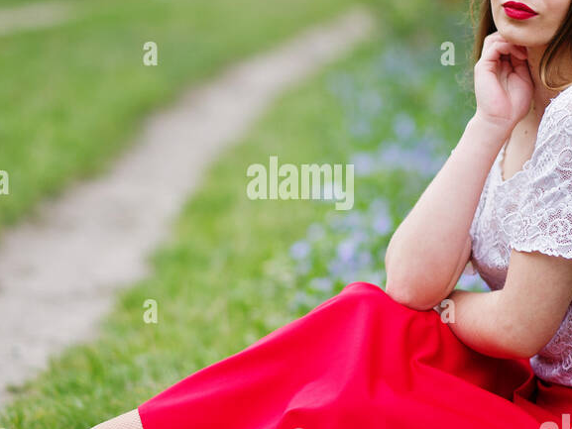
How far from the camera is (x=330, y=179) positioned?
5618mm

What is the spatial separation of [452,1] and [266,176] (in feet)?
11.5

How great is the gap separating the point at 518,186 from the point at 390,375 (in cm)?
47

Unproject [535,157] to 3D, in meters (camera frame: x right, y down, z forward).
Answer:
(0.50, -0.11, 2.24)

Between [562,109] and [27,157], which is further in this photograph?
[27,157]

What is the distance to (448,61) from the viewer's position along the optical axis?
161 inches

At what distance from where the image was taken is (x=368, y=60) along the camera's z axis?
943cm

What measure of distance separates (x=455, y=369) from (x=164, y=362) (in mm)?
1385

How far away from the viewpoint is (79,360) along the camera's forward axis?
12.2 ft

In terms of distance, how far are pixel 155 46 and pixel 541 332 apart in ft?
23.8

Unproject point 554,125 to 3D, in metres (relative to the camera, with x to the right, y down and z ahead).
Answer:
(0.53, -0.18, 2.21)

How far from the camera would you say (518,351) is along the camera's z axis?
226 cm

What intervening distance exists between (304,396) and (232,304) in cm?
182

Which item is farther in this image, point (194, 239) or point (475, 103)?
point (194, 239)

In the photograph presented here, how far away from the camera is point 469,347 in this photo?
2407 mm

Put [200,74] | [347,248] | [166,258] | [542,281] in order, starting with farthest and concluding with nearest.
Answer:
[200,74] → [166,258] → [347,248] → [542,281]

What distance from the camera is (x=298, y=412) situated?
2.23 m

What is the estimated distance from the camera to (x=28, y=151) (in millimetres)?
6000

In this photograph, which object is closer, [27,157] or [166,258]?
[166,258]

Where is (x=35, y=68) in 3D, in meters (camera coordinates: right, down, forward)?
(-1.74, -1.01, 7.85)

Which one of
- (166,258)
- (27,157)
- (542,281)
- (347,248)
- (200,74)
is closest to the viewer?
(542,281)

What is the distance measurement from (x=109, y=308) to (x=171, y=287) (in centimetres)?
25

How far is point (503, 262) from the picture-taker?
241cm
